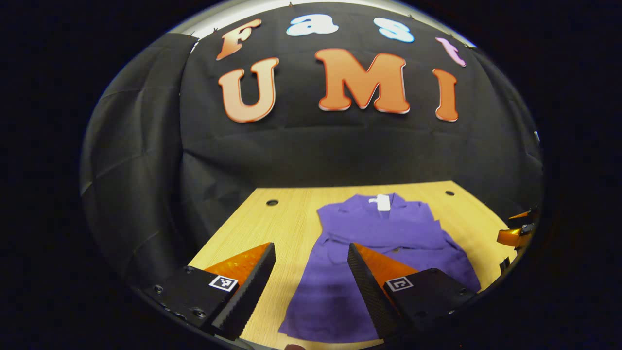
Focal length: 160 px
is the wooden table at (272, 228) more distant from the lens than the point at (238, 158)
no
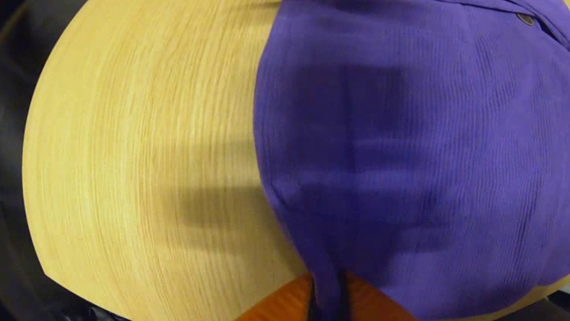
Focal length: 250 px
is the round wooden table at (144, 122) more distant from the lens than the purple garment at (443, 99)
yes
